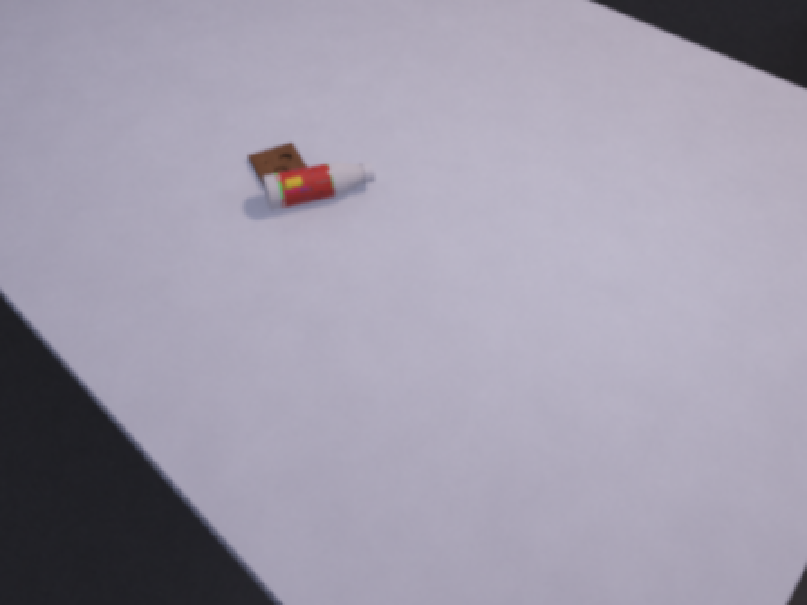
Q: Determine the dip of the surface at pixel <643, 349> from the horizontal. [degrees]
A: 0
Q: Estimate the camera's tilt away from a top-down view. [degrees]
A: 38
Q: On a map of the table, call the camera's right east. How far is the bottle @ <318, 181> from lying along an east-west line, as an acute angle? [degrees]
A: 20
